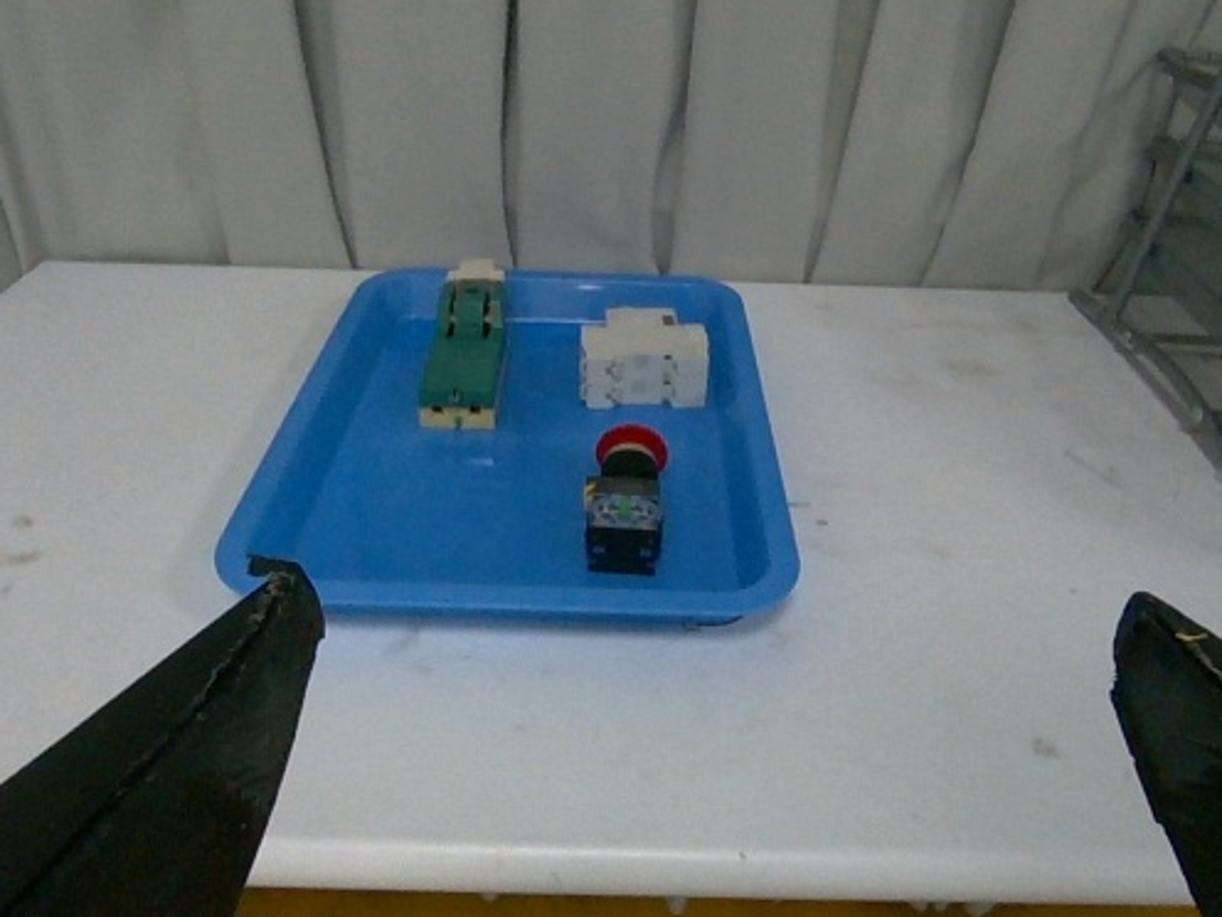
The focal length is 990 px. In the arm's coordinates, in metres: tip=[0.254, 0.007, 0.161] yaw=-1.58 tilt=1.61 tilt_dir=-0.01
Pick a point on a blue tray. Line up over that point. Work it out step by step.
Blue tray: at (392, 509)
Where the gripper would land: below the picture
Error right in the picture ≈ -0.114 m
Error up in the picture ≈ 0.343 m
Picture right, in the arm's axes = (cos(yaw), sin(yaw)) = (cos(-1.58), sin(-1.58)) = (-0.009, -1.000)
Picture up, in the arm's axes = (-sin(yaw), cos(yaw)) = (1.000, -0.009)
Move = error right * picture right + error up * picture up = -0.114 * (-0.009, -1.000) + 0.343 * (1.000, -0.009) = (0.344, 0.111) m
Target = tip + move = (0.254, 0.007) + (0.344, 0.111) = (0.598, 0.118) m
Length of the move = sqrt(0.344^2 + 0.111^2) = 0.361 m
Lined up already (within 0.02 m)? 0.361 >= 0.02, so no
